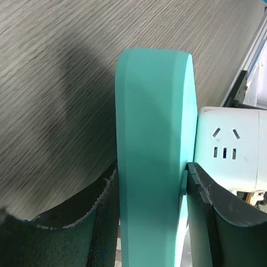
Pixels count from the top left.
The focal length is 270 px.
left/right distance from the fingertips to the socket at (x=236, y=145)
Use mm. right: 56
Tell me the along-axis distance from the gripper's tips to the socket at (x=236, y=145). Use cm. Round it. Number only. 3
